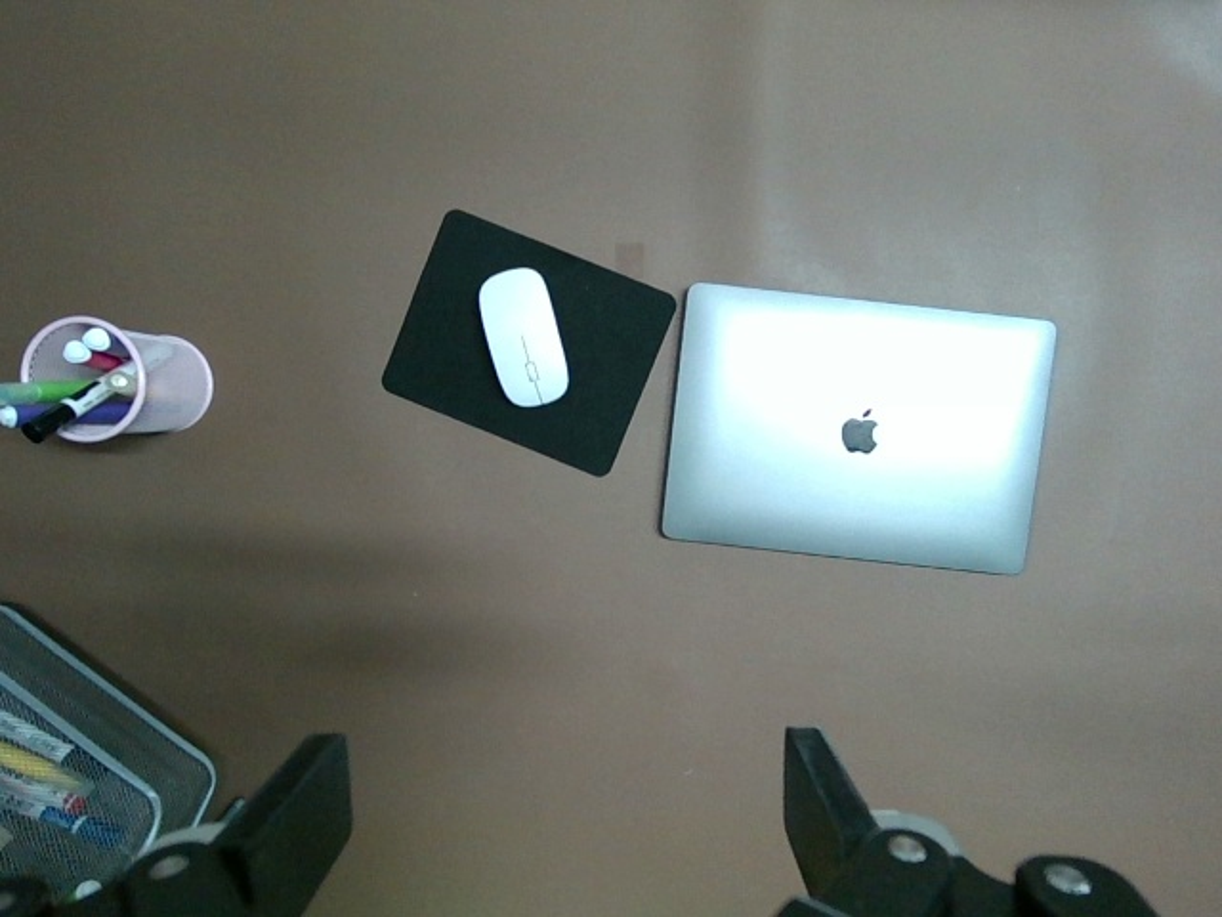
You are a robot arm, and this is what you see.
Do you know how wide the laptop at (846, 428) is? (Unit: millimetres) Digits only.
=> 208
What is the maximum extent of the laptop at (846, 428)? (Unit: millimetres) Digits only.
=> 301
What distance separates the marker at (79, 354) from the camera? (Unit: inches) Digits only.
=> 19.8
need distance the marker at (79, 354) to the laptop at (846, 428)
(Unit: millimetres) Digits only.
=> 569
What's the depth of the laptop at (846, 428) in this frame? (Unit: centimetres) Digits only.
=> 60.7
